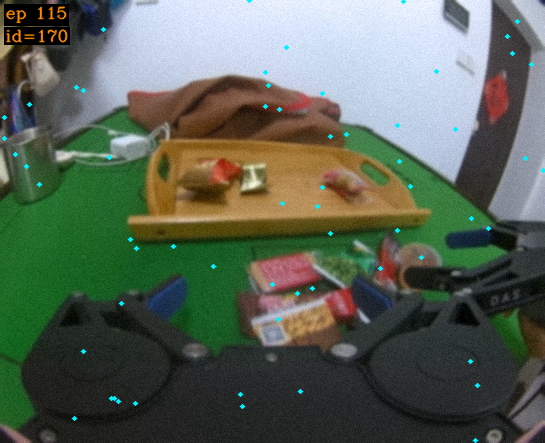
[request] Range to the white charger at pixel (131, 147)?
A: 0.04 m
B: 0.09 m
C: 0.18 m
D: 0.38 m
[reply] D: 0.38 m
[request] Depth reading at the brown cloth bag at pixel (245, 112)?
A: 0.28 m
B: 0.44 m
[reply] B: 0.44 m
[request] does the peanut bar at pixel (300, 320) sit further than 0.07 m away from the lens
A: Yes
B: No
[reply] A: Yes
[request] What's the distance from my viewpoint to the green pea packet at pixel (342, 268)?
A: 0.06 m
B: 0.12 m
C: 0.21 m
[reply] C: 0.21 m
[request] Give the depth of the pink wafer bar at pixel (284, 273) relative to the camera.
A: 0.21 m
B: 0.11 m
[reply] A: 0.21 m
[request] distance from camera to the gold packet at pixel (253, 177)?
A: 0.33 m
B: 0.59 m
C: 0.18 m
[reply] A: 0.33 m
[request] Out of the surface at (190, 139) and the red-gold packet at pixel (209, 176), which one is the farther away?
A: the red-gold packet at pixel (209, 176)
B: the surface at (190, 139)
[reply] B: the surface at (190, 139)
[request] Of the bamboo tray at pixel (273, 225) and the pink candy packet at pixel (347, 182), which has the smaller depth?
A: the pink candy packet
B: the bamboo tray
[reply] B: the bamboo tray
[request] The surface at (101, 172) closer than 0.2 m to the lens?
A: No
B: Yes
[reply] A: No
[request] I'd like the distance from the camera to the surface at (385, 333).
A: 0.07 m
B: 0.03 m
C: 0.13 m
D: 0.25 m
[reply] A: 0.07 m
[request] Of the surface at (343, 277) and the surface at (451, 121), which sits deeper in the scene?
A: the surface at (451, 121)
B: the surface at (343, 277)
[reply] A: the surface at (451, 121)
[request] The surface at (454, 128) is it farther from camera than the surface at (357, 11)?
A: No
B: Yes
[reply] B: Yes
